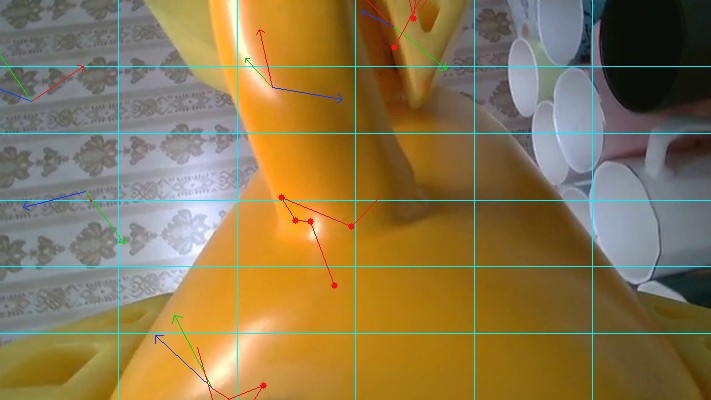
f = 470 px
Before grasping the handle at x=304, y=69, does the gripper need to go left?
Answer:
yes
